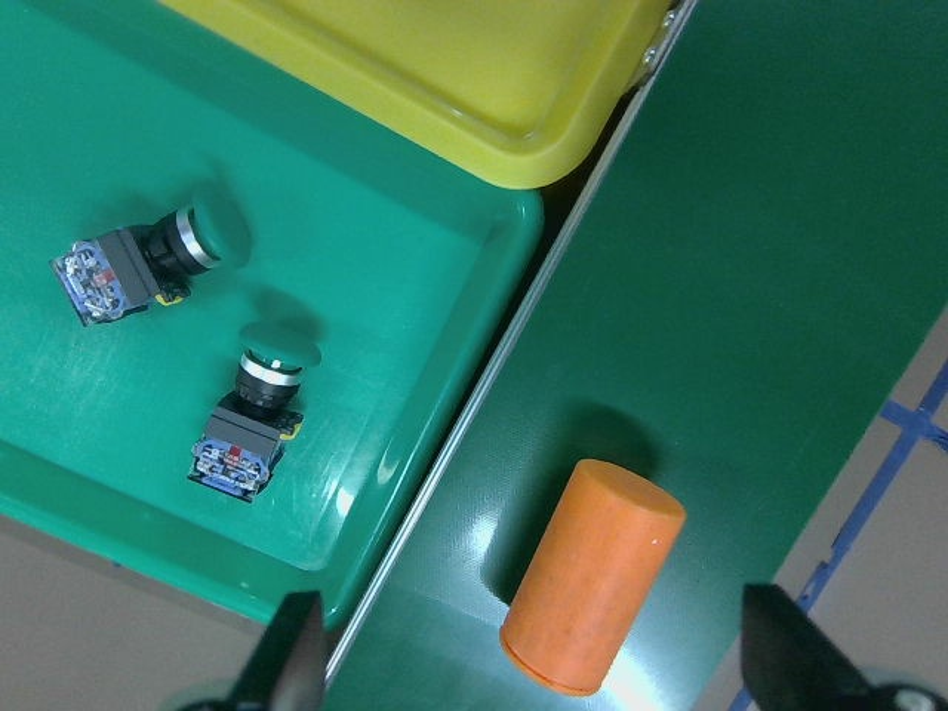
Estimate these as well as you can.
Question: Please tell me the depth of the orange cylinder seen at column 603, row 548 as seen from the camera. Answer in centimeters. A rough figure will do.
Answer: 26 centimeters.

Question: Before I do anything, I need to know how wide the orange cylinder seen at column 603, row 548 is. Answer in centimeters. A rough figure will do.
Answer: 4 centimeters.

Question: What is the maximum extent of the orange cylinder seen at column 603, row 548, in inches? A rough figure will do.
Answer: 3 inches.

